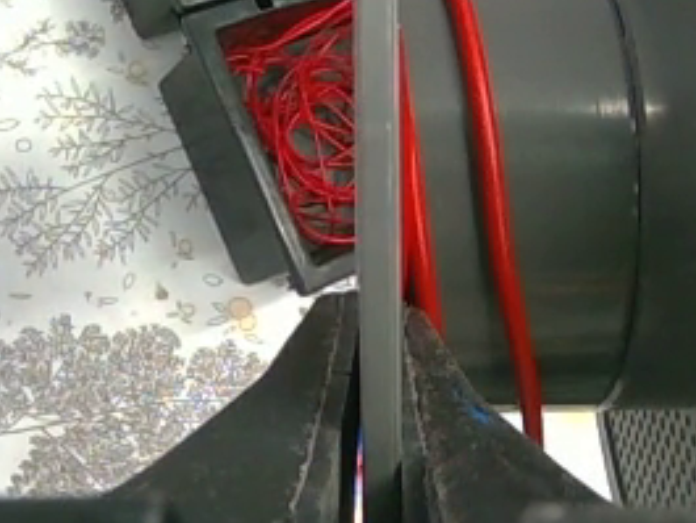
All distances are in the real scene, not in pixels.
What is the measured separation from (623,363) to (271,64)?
0.34 meters

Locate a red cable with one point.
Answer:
(489, 169)

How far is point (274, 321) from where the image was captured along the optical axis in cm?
48.5

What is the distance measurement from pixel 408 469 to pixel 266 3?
13.45 inches

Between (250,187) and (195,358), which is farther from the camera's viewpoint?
(195,358)

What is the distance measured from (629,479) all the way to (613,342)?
0.06 metres

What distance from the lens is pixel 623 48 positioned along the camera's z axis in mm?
158

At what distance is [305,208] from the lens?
0.47 meters

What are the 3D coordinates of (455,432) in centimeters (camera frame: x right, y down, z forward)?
(1.0, 1.5, 9.5)

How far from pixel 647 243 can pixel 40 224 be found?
337 mm

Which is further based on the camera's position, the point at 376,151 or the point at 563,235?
the point at 563,235

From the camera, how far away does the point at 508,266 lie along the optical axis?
15.0 cm

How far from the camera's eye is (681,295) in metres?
0.15

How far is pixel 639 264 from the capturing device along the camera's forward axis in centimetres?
15.5

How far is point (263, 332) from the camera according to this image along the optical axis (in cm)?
48.2

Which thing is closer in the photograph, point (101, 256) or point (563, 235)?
point (563, 235)

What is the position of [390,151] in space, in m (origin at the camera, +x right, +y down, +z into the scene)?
(0.004, -0.010, 0.096)

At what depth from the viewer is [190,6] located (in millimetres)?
399
